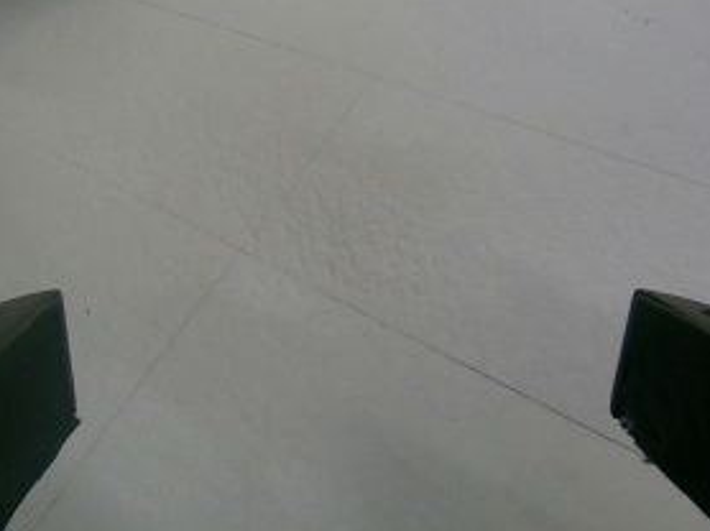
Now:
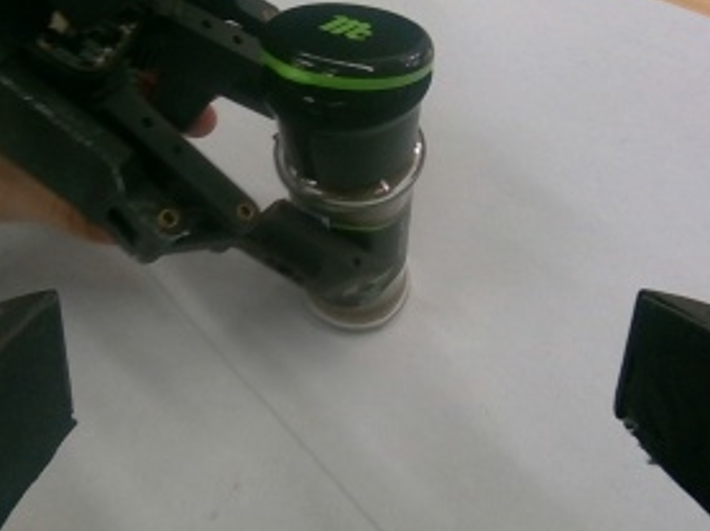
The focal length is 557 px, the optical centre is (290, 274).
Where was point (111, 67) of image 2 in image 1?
out of view
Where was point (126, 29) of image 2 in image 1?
out of view
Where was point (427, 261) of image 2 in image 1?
out of view
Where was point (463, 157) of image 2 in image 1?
out of view
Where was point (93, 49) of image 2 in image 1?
out of view
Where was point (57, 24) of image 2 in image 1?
out of view
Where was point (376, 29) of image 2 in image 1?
out of view
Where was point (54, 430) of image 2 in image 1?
on the gripper
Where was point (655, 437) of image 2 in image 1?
on the gripper
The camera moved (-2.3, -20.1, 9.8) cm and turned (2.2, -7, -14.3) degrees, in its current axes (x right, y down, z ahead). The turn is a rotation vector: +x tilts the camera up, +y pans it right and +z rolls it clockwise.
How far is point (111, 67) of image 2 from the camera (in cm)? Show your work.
In image 1: out of view, so can't triangulate
Estimated depth ≈ 13.3 cm
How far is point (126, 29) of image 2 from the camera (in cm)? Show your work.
In image 1: out of view, so can't triangulate
Estimated depth ≈ 13.7 cm
